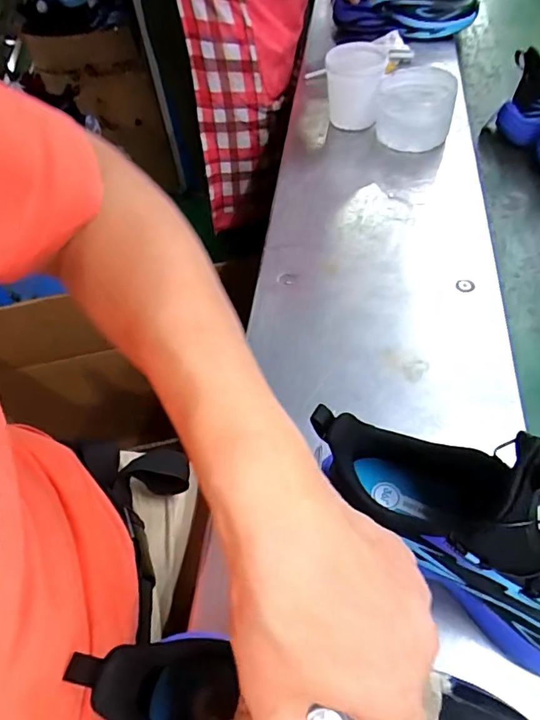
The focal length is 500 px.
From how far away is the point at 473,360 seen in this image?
444 mm

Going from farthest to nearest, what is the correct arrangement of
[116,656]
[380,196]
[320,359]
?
[380,196] > [320,359] > [116,656]

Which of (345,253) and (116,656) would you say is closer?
(116,656)

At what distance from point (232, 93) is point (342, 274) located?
1.463ft

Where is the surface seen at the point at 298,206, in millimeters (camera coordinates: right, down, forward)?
(34, -182, 593)

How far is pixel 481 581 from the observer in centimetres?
27.4

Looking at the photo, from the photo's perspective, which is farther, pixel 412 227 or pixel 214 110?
pixel 214 110

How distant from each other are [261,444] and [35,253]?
126 mm

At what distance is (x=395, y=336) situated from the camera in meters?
0.457

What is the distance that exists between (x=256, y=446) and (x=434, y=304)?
1.129ft

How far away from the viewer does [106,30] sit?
1496mm

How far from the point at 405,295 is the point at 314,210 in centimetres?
16.7

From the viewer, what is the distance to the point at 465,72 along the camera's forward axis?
2.541 feet

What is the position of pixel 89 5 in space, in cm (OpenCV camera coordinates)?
(-52.2, -102.4, 144.2)

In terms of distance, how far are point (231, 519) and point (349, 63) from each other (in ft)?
2.061

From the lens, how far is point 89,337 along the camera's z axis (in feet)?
3.071

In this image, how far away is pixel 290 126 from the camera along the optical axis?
699 millimetres

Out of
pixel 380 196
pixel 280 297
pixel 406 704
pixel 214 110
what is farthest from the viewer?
pixel 214 110

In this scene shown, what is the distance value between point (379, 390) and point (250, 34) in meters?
0.605

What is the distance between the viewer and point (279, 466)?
0.181 metres

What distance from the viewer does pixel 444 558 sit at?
0.277 metres

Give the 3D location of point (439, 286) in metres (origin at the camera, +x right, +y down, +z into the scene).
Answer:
(0.165, -0.072, 0.487)

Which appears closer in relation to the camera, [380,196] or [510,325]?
[510,325]
